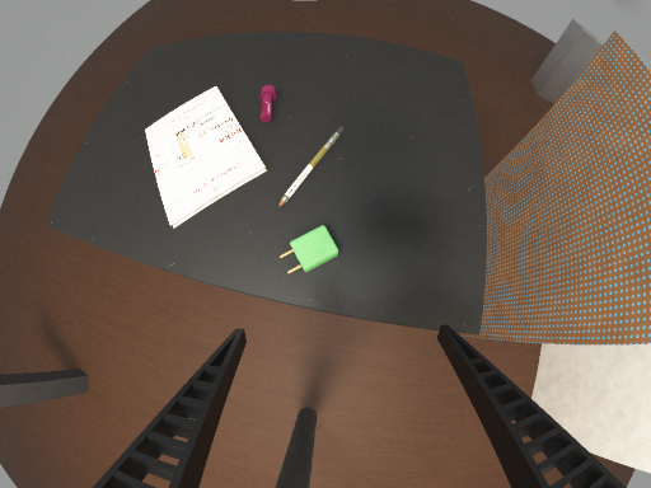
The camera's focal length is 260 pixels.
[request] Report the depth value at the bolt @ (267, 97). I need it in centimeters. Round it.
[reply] Approx. 33 centimeters.
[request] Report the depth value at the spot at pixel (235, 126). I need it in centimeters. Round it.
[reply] Approx. 32 centimeters.
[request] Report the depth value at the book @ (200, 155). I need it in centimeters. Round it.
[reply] Approx. 31 centimeters.
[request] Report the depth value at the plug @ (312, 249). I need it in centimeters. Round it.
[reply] Approx. 26 centimeters.
